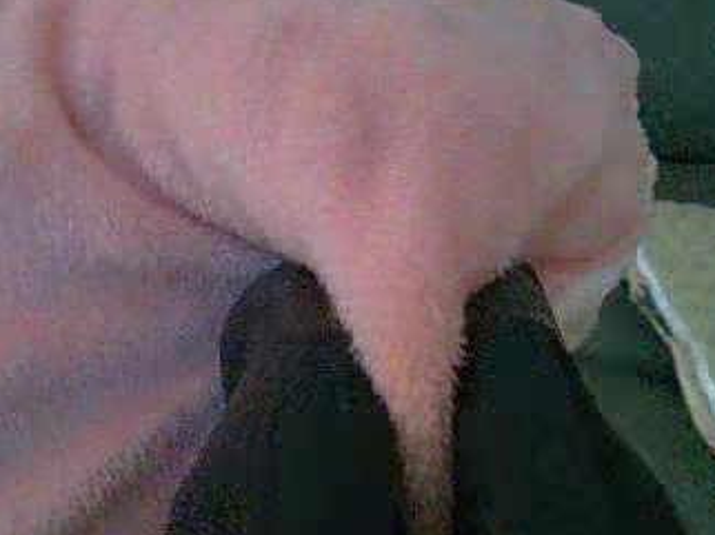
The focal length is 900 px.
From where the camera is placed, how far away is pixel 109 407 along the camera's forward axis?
90mm

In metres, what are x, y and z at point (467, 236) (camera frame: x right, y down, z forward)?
(0.009, -0.003, 0.077)

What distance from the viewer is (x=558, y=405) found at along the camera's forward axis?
6.6 centimetres

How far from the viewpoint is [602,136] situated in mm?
103

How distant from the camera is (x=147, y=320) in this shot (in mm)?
94

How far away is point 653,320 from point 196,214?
1.645ft

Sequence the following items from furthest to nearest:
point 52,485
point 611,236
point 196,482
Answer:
point 611,236, point 52,485, point 196,482

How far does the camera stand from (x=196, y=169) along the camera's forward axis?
0.093m

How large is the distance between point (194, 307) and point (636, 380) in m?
0.507

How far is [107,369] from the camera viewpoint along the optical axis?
3.61 inches

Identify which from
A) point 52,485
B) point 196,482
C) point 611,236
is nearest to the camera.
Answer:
point 196,482

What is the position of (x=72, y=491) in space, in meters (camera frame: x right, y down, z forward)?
(-0.027, 0.021, 0.083)

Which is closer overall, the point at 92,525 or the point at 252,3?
the point at 92,525

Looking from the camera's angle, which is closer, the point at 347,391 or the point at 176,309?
the point at 347,391

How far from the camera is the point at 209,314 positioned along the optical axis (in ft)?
0.314

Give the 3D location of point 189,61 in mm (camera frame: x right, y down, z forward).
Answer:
(-19, -23, 99)

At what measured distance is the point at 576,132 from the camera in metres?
0.099

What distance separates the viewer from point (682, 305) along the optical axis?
54.4 centimetres

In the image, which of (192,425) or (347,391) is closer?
(347,391)

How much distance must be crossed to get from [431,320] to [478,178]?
18mm

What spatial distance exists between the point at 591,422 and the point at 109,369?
0.050 m

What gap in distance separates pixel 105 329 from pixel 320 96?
1.31 inches
